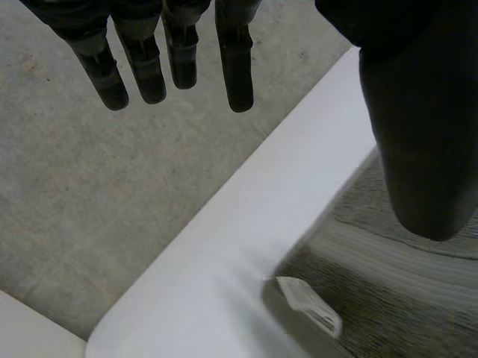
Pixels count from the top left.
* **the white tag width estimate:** 1.9 cm
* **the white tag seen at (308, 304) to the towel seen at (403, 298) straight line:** 7.6 cm
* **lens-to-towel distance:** 19.4 cm
